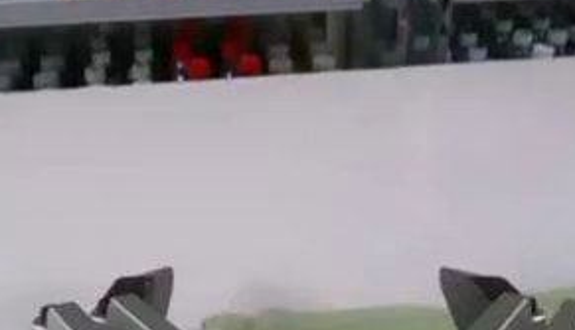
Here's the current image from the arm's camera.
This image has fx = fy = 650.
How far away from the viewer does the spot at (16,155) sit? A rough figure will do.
37 centimeters.
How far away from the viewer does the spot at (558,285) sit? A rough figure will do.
29 centimeters.
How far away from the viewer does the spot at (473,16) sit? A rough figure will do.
119 centimeters.
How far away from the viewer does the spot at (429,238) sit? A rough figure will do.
31 centimeters.
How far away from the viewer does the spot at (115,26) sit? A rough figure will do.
112 centimeters.
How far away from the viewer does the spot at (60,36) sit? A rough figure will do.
110 centimeters.
